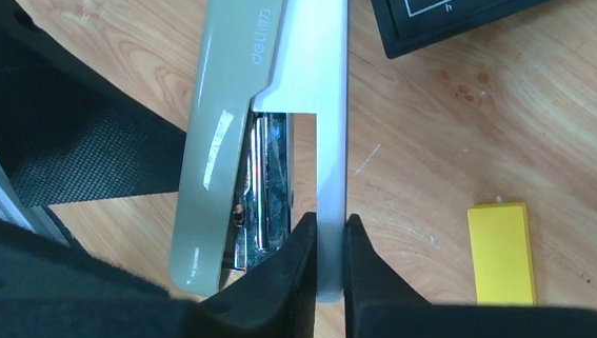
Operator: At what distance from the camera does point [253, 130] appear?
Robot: 132 millimetres.
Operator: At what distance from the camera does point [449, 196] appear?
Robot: 220 millimetres.
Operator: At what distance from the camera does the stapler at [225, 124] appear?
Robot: 129 millimetres.
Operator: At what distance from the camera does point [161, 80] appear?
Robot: 325 millimetres.
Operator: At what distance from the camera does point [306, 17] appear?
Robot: 122 millimetres.
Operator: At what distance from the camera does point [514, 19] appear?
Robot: 195 millimetres.
